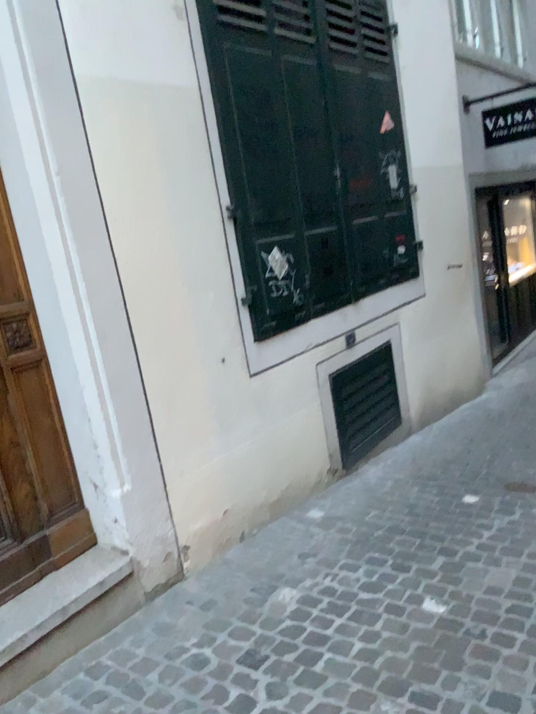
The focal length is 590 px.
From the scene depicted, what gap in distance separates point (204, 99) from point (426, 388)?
2.96 m

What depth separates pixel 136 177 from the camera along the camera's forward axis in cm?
247

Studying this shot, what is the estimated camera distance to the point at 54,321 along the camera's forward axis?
2340 mm

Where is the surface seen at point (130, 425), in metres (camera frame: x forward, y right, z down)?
(2.45, -0.56, 0.28)

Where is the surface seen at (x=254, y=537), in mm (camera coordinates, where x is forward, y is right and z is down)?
(3021, -67, 914)

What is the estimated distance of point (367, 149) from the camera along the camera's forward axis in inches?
160

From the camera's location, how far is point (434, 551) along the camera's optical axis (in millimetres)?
2729

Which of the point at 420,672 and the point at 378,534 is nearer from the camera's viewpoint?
the point at 420,672

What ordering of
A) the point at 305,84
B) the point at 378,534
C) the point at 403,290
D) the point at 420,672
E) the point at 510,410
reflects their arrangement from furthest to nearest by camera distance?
the point at 510,410, the point at 403,290, the point at 305,84, the point at 378,534, the point at 420,672

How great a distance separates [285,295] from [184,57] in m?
1.28

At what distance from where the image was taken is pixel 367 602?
2350mm

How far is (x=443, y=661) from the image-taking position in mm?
1975

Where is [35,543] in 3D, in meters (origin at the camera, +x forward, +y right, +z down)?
(2.30, -0.90, 0.72)

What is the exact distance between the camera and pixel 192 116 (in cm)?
273

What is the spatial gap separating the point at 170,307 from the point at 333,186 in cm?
160

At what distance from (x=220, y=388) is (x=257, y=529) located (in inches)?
31.2

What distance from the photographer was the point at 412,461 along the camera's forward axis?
13.1ft

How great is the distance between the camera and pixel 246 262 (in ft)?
9.93

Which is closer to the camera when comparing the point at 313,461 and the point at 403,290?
the point at 313,461

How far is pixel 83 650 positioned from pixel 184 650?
0.38 meters

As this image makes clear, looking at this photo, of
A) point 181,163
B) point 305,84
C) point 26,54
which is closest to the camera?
point 26,54

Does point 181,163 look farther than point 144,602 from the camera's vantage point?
Yes

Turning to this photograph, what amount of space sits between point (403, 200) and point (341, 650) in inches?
135
